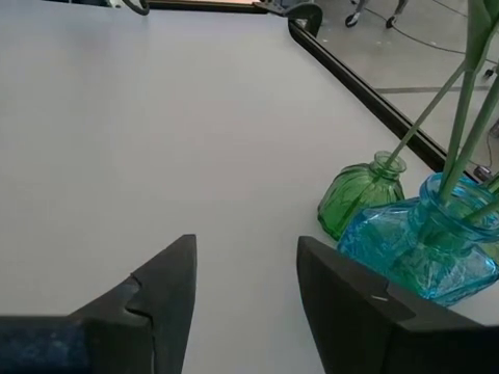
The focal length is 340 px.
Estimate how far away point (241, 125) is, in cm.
41.0
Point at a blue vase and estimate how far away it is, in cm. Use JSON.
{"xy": [411, 238], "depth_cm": 18.9}
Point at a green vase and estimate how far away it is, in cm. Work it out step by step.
Pixel: (365, 187)
Opposite edges: (318, 218), (404, 164)
Apparent span = √((404 − 318)² + (218 − 164)²) = 102 px
Actual span ≈ 8.7 cm
Depth = focal length × actual span / apparent span = 340 × 8.7 / 102 = 29.0 cm
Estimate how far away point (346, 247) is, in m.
0.225
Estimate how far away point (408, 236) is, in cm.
19.1
